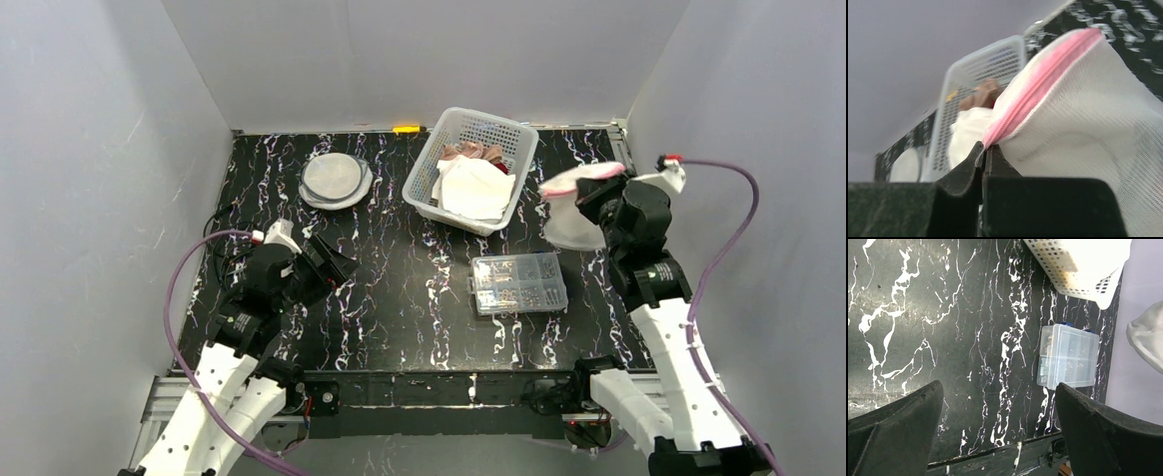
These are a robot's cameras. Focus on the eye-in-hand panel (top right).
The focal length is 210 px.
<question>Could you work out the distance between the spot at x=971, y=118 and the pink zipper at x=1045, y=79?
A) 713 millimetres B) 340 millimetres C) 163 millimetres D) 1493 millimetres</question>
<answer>B) 340 millimetres</answer>
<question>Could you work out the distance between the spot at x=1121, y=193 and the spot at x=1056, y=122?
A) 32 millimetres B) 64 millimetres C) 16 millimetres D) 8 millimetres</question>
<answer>B) 64 millimetres</answer>
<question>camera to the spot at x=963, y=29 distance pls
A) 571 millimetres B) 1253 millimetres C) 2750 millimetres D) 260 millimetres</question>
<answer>A) 571 millimetres</answer>
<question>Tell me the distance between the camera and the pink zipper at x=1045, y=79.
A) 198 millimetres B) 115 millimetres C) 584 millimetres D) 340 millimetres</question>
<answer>B) 115 millimetres</answer>
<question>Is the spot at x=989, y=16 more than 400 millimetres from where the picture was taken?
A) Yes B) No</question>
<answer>A) Yes</answer>
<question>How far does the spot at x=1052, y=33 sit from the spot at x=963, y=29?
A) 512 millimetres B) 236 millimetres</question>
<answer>B) 236 millimetres</answer>
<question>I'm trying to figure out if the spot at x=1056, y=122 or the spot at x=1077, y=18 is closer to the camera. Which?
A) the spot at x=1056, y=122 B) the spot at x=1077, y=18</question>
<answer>A) the spot at x=1056, y=122</answer>
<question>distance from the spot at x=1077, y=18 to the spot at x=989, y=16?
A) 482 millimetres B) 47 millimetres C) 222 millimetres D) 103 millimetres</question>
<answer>C) 222 millimetres</answer>
